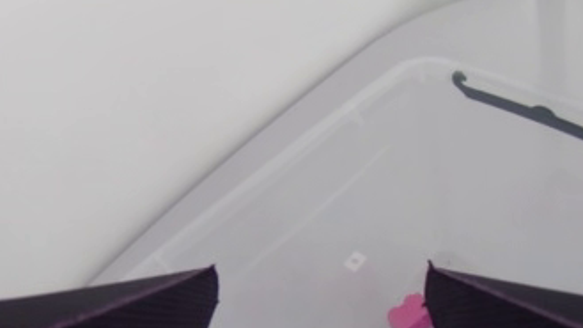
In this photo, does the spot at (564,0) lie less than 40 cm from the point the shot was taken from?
No.
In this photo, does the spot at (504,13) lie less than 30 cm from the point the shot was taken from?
No.
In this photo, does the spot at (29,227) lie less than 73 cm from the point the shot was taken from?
Yes.
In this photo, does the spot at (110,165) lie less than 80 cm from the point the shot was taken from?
Yes.
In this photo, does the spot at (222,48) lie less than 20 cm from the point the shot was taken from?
No.
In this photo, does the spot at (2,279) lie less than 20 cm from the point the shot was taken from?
No.
